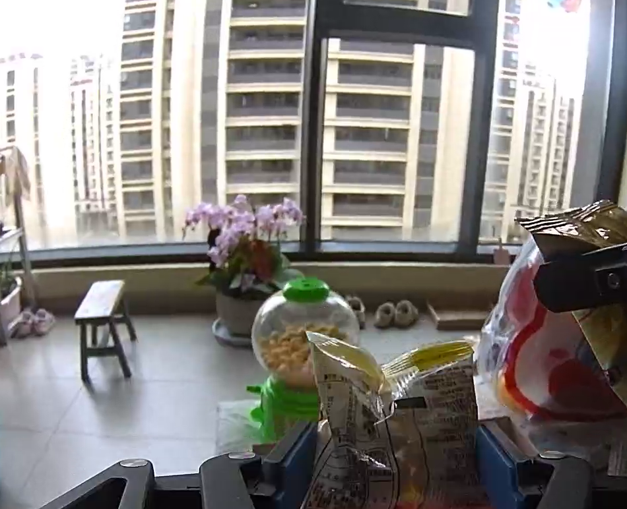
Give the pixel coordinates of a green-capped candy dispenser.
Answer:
[298, 340]

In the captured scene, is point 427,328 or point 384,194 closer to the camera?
point 427,328

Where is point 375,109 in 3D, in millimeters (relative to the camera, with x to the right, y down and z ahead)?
(239, -605, 1976)

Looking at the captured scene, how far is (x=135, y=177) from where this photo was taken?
81.50 inches

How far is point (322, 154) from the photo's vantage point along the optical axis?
200.1 centimetres

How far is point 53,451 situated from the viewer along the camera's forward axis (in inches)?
45.32

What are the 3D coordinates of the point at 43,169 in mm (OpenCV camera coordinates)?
(-1254, -420, 2021)

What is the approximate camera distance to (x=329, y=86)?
1927 millimetres

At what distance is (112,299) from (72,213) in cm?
74.8

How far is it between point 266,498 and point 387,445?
49 millimetres

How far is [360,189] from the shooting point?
2094 mm

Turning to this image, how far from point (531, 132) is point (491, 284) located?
0.719m

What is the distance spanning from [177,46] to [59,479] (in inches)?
65.24

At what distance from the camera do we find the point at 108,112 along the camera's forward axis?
197.6 cm

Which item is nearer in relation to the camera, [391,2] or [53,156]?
[391,2]

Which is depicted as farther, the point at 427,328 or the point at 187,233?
the point at 187,233

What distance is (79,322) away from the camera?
1458 mm

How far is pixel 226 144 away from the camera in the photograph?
204.1 cm
